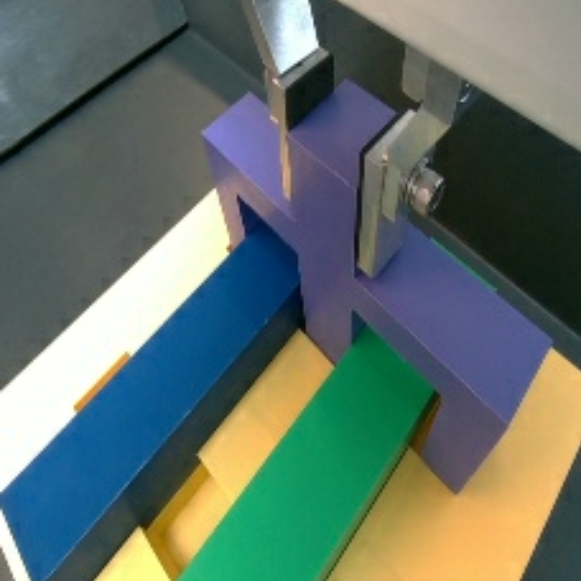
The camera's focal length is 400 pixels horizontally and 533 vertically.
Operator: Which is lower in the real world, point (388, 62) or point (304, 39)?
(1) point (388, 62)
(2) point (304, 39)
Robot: (1)
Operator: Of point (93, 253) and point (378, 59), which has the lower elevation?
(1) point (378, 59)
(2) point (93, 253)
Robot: (2)
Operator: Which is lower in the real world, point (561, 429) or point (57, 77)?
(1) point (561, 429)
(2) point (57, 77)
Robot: (2)
